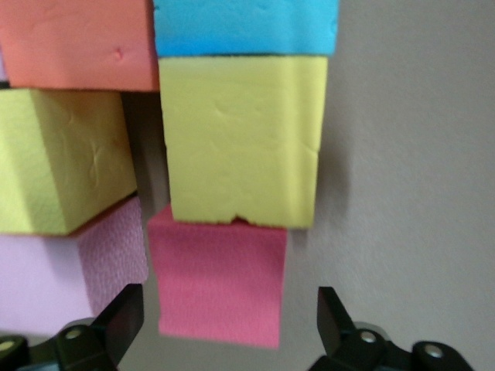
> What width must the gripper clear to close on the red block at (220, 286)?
around 5.6cm
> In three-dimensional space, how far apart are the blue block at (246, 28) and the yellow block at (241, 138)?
around 3.6cm
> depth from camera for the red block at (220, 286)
around 12.9cm
